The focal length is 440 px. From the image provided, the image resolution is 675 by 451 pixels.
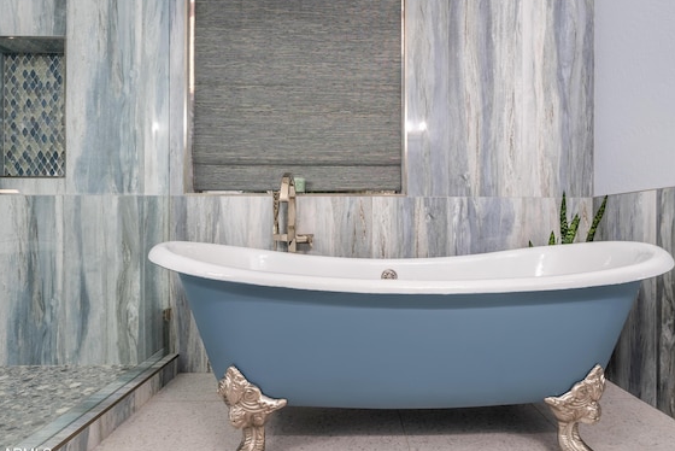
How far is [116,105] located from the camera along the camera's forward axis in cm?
169

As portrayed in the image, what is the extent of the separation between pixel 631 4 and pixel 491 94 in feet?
1.98

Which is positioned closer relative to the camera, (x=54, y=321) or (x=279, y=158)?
(x=54, y=321)

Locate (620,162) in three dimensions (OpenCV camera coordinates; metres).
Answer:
(1.15, -0.26, 1.75)

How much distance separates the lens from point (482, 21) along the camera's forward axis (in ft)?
6.38

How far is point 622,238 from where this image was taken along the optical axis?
5.61 ft

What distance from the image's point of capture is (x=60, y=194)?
1630 millimetres

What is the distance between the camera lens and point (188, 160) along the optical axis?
1.94 metres

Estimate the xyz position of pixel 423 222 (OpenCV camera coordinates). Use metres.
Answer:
(0.38, -0.01, 1.94)

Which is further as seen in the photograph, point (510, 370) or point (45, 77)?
point (45, 77)

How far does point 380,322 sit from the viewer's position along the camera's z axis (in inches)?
43.0

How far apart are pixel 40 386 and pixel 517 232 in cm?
189

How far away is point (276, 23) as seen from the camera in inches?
76.7

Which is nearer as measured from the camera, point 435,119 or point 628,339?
point 628,339

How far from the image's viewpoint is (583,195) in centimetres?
196

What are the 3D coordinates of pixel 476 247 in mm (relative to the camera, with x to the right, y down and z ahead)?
(620, 99, 1941)

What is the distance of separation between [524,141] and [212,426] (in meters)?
1.69

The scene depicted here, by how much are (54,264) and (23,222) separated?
0.58ft

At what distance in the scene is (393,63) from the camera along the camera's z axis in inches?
77.3

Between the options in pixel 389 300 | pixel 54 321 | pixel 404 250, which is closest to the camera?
pixel 389 300

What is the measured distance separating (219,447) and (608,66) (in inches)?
81.2

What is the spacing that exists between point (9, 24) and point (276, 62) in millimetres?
974

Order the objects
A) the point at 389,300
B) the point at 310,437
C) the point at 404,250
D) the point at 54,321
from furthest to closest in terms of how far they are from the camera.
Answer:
the point at 404,250
the point at 54,321
the point at 310,437
the point at 389,300
